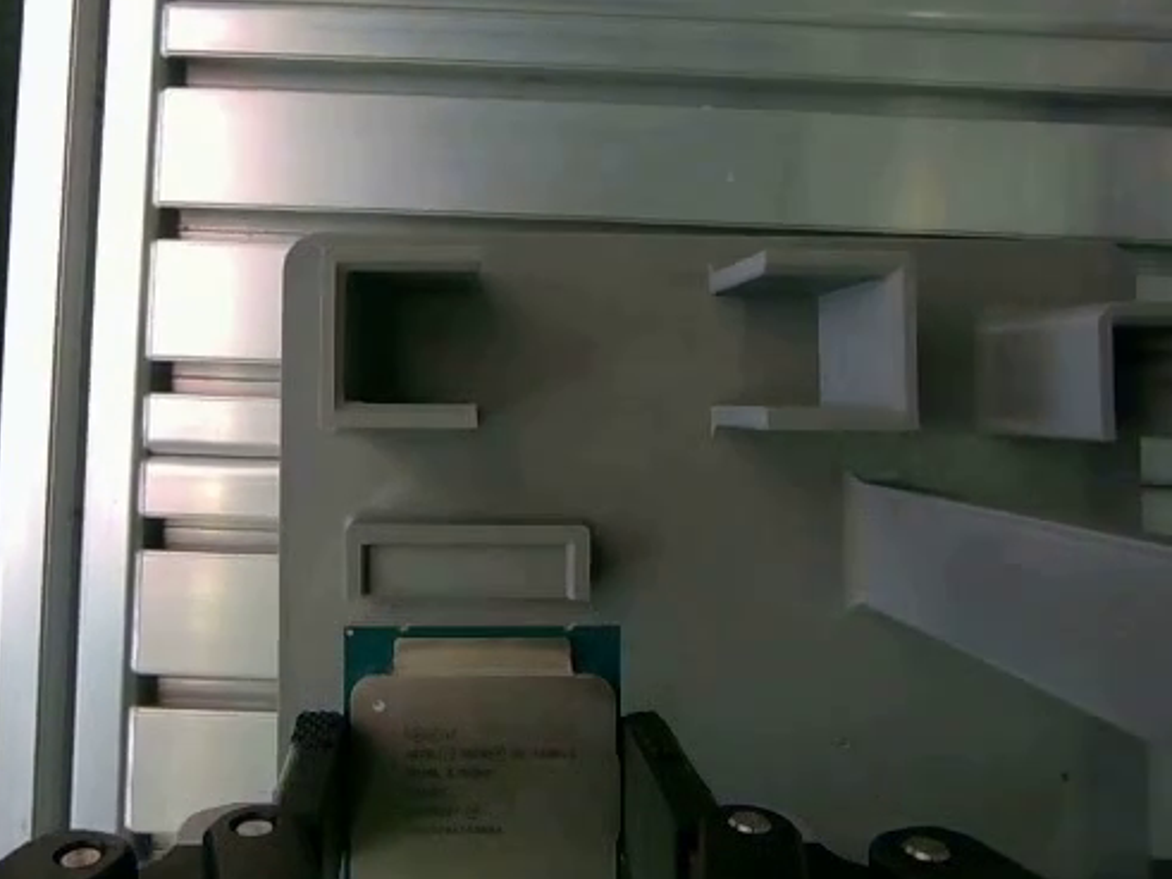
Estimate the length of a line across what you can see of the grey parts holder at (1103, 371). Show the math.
Physical size ≈ 2.9 cm
Opposite edges: (1096, 306), (1096, 440)
Apparent size = 440 − 306 = 134 px
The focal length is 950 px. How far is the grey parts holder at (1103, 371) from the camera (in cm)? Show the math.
Distance = focal length × physical size ÷ apparent size = 950 × 2.9 ÷ 134 = 20.6 cm
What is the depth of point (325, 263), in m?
0.20
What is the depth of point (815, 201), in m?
0.24
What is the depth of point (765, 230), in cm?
24.5
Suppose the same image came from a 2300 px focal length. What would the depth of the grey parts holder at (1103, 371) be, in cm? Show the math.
Distance = focal length × physical size ÷ apparent size = 2300 × 2.9 ÷ 134 = 49.8 cm
